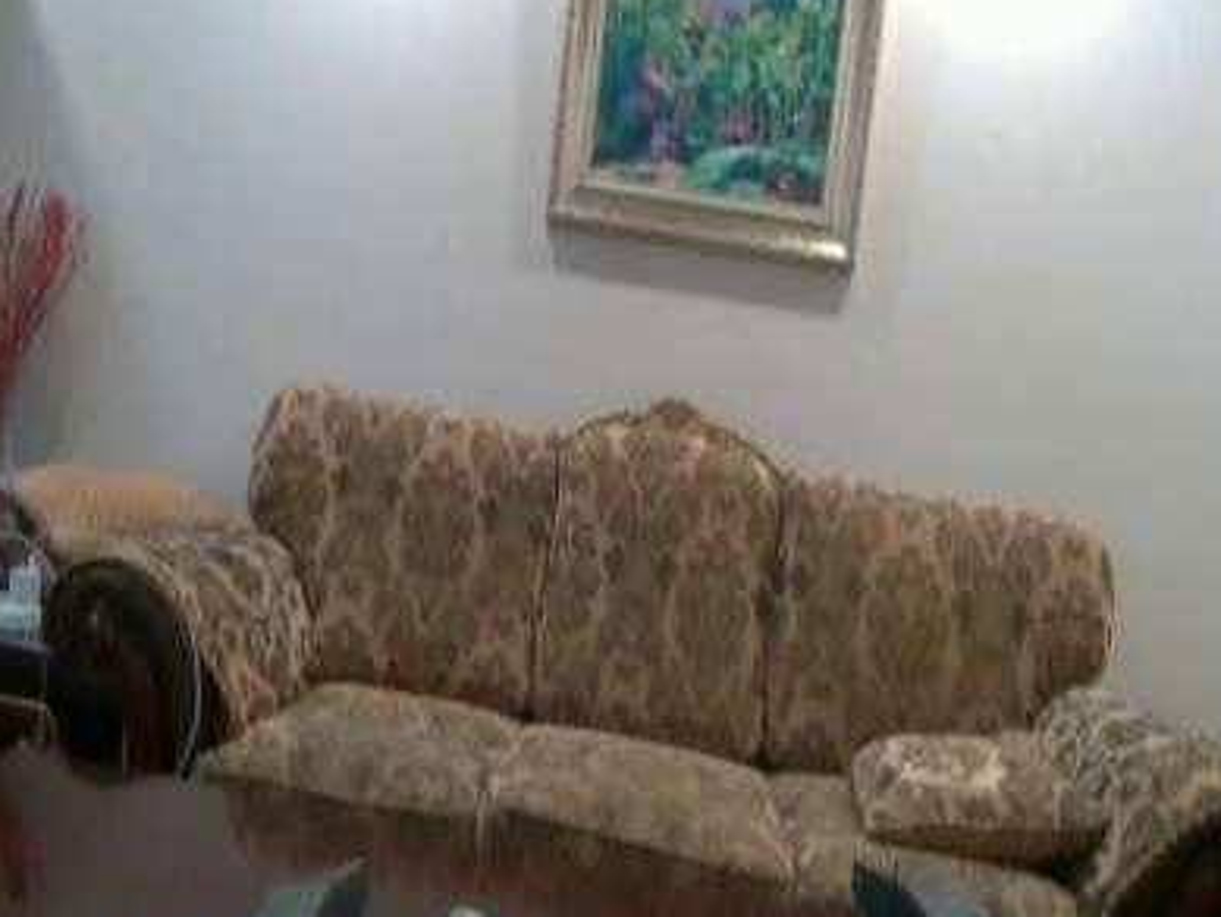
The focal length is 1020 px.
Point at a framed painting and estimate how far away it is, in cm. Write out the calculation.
Pixel: (726, 20)
Endpoints: (565, 56), (871, 93)
Apparent span = √((871 - 565)² + (93 - 56)²) = 308 px
Physical span ≈ 78.8 cm
Distance = focal length × physical span / apparent span = 1020 × 78.8 / 308 = 261.0 cm
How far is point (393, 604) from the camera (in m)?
2.432
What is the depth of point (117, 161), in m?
2.810
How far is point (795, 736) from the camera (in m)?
2.325
